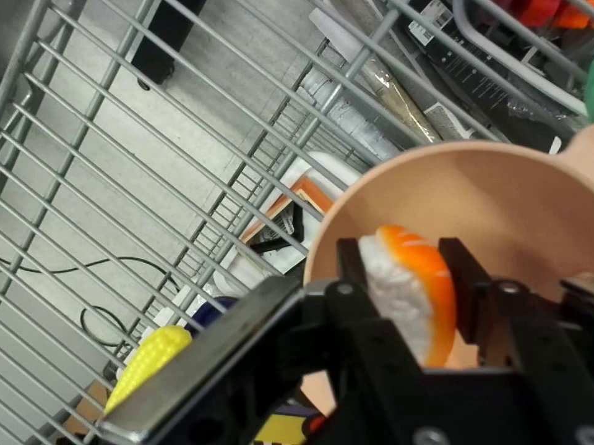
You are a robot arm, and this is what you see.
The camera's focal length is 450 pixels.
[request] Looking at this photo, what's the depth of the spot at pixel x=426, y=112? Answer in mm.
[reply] approx. 687 mm
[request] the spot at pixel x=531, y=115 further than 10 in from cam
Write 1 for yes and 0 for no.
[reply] 1
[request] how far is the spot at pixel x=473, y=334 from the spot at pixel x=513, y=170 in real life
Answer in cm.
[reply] approx. 5.9 cm
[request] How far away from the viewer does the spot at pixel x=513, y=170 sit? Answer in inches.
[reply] approx. 6.0 in
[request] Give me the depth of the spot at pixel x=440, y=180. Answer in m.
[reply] approx. 0.173 m
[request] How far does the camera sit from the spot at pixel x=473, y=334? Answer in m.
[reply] approx. 0.139 m
